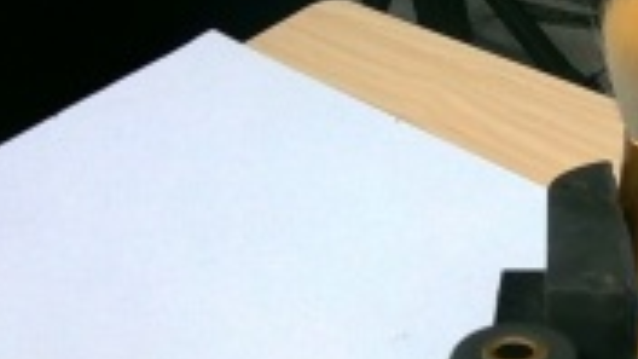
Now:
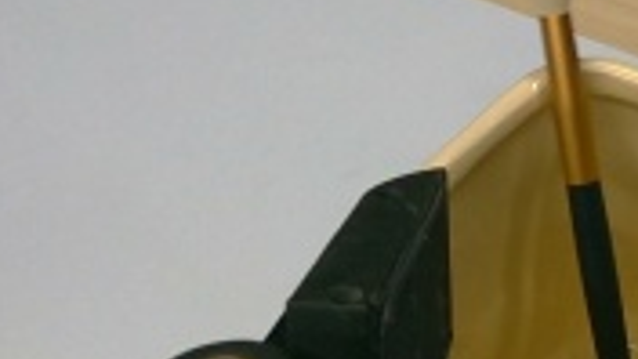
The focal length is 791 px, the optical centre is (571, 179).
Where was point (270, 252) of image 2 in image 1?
out of view
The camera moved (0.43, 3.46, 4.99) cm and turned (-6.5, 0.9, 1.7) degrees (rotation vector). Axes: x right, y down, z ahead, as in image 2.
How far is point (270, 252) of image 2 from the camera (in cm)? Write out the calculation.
In image 1: out of view, so can't triangulate
Depth by eye ≈ 28.4 cm
